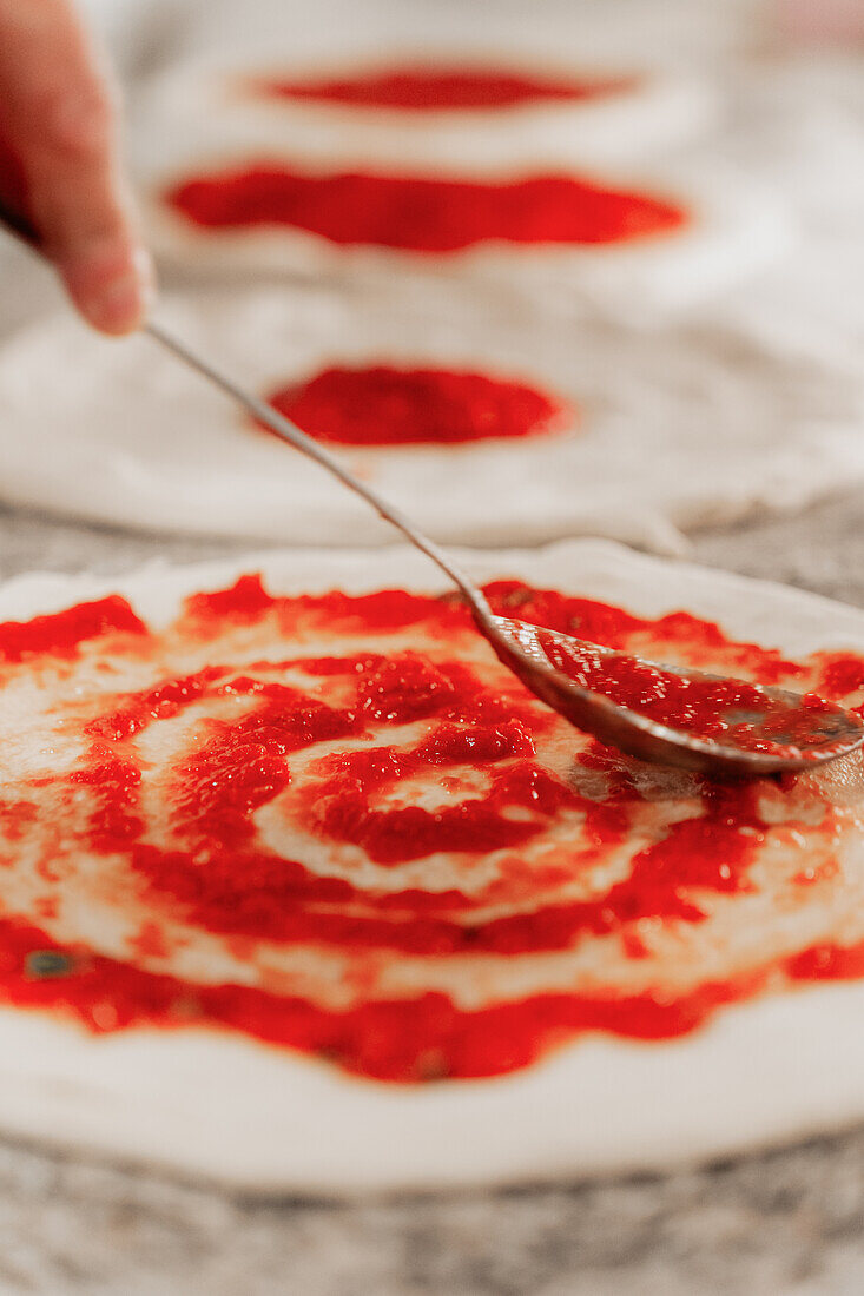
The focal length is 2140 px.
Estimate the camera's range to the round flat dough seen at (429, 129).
100.6 centimetres
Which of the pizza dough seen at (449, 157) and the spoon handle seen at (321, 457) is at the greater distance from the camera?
the pizza dough
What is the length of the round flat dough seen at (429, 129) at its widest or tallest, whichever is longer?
27.8 centimetres
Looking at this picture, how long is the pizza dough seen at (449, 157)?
30.2 centimetres
